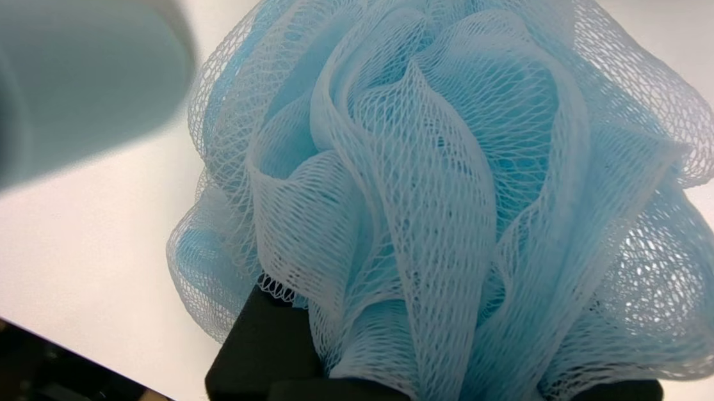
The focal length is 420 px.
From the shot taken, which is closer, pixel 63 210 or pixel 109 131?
pixel 109 131

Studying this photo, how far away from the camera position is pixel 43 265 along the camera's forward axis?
275 mm

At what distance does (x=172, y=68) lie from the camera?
0.19 meters

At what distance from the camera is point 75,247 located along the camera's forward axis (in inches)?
10.54

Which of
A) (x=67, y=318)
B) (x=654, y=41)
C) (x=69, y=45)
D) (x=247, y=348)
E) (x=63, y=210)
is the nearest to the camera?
(x=247, y=348)

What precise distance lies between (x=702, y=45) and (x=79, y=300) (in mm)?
379

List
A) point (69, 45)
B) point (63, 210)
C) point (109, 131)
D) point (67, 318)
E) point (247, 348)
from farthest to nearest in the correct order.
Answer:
point (67, 318) → point (63, 210) → point (109, 131) → point (69, 45) → point (247, 348)

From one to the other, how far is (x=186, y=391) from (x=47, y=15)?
0.25 m

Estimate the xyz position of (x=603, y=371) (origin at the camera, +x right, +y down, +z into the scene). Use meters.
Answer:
(0.044, 0.030, 0.072)

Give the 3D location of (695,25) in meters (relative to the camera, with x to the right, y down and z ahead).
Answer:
(0.149, -0.077, 0.178)

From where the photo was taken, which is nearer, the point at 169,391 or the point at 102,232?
the point at 102,232

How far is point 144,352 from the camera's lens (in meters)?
0.29

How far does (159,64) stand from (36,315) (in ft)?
0.72

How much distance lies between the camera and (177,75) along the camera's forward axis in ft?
0.64

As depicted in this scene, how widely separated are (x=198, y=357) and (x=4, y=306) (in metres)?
0.14

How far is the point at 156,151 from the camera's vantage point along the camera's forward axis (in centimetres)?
24.0

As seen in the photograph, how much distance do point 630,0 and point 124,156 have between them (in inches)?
10.65

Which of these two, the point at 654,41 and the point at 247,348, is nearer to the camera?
the point at 247,348

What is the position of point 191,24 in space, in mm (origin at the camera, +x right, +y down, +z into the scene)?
(-83, -89, 212)

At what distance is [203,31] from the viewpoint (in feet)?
0.70

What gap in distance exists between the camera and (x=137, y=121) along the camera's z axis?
0.575 feet

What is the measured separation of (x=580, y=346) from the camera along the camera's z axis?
0.07 metres
